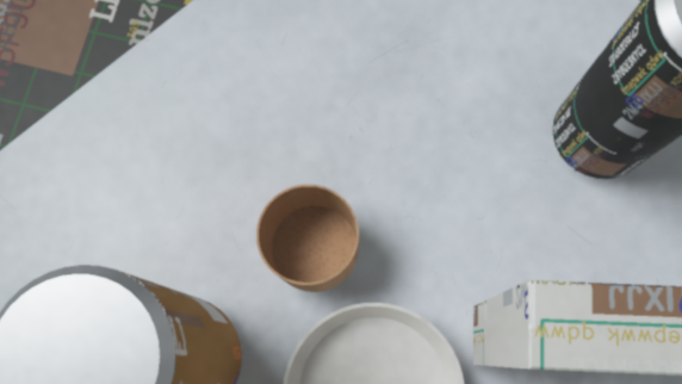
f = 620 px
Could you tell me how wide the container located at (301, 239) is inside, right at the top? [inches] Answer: 1.9
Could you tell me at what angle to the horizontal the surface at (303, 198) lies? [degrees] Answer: 89
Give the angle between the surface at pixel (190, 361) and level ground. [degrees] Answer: 90
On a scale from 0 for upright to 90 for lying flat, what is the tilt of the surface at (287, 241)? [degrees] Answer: 90
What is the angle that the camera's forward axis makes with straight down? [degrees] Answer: 15
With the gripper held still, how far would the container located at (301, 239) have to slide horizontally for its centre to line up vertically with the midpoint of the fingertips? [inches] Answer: 3.3
